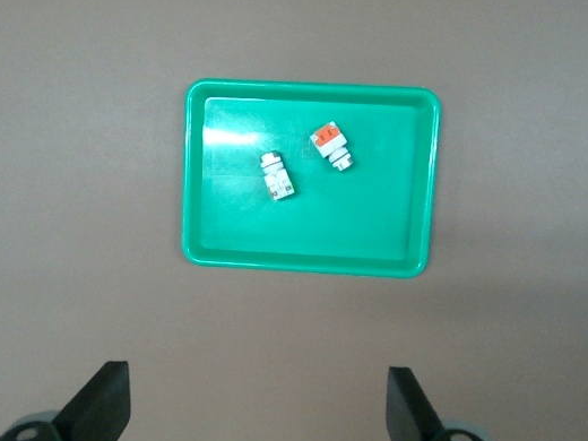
For this image, is pixel (x=437, y=398) less than 1 m away from the camera?
yes
Measure pixel (x=214, y=1) to pixel (x=340, y=171), straight line. (Unit: metres)
0.287 m
How much distance separates the camera from pixel (x=111, y=187) (metres)?
0.623 m
Based on this photo, what's the distance between pixel (x=150, y=252) and pixel (x=111, y=187) (metres)?
0.110 m
Does the gap between the lens and pixel (x=340, y=171) exceed 0.3 m?
yes
What's the distance to pixel (x=92, y=63) from the camera position (metres)?
0.605 m
